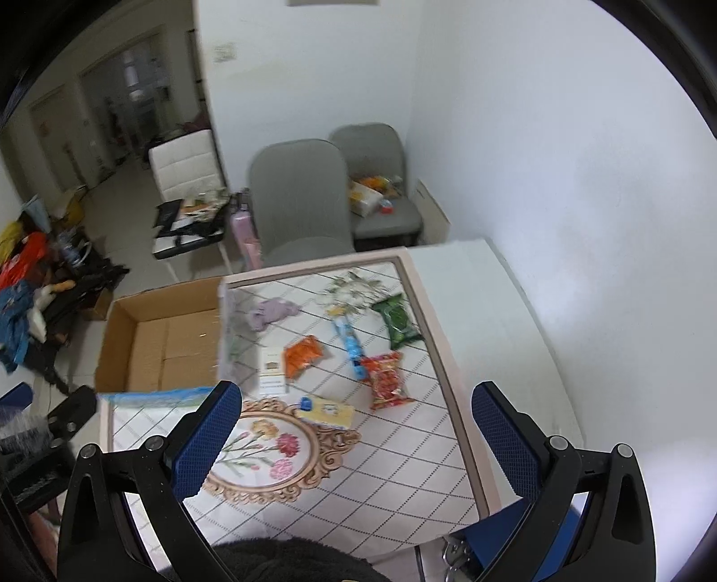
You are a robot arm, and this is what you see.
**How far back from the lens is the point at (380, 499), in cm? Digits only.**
41.6

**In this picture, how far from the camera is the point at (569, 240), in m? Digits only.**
0.507

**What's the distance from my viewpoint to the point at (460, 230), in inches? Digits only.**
40.0

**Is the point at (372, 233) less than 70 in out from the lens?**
yes

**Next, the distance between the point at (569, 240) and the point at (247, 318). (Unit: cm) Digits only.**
78.0

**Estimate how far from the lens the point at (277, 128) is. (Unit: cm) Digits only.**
114.7

